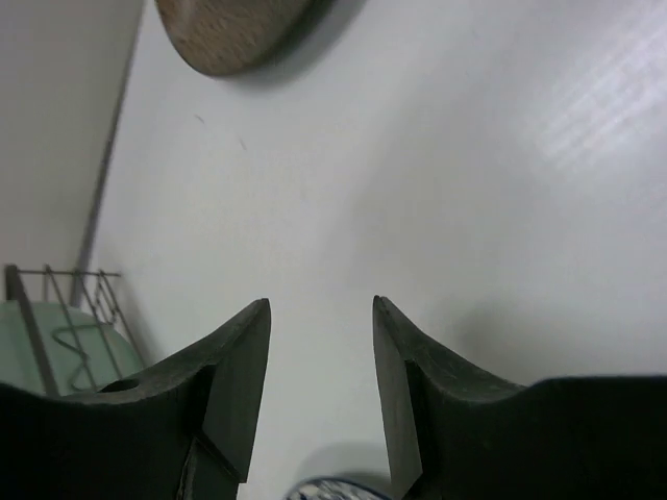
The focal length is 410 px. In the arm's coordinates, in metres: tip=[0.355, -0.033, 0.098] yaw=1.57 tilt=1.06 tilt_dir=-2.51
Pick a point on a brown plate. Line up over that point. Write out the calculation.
Brown plate: pixel (235, 31)
Spot straight below the gripper: (431, 282)
Offset right in the image ≈ -0.131 m
Offset up in the image ≈ 0.150 m
Image right, in the arm's axes = (cos(yaw), sin(yaw)) = (cos(1.57), sin(1.57)) = (0.001, 1.000)
Image up, in the arm's axes = (-sin(yaw), cos(yaw)) = (-1.000, 0.001)
Move = offset right × image right + offset up × image up = -0.131 × (0.001, 1.000) + 0.150 × (-1.000, 0.001) = (-0.150, -0.131) m
Target = tip + move = (0.355, -0.033) + (-0.150, -0.131) = (0.205, -0.164) m
Length of the move = √((-0.150)² + (-0.131)²) = 0.199 m
Lined up before the move (within 0.02 m)? 0.199 ≥ 0.02, so no
